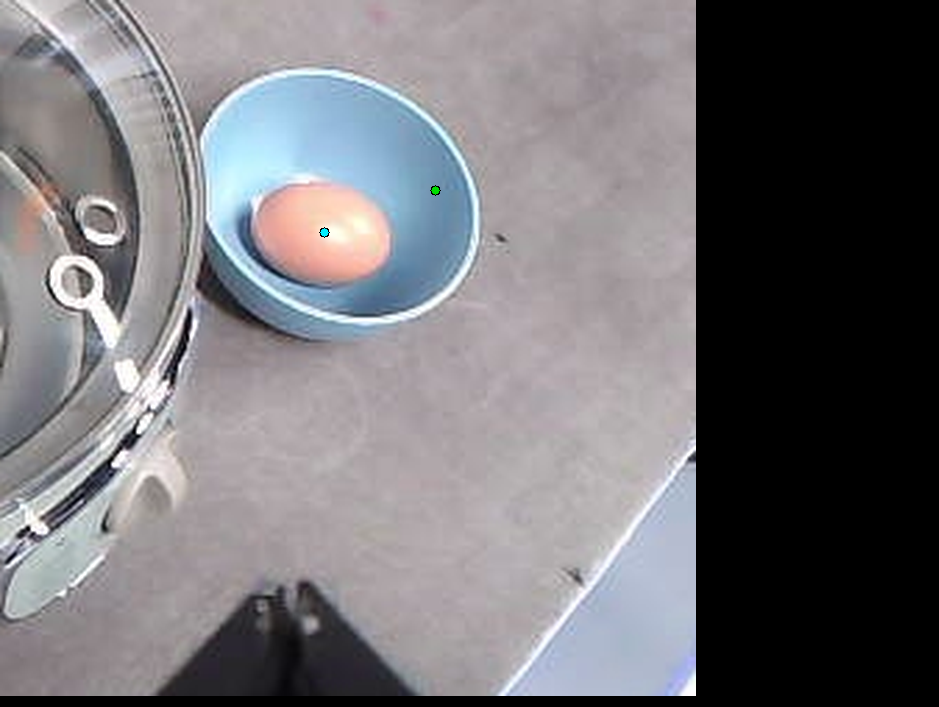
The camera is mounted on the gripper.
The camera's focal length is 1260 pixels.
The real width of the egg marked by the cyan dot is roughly six centimetres.
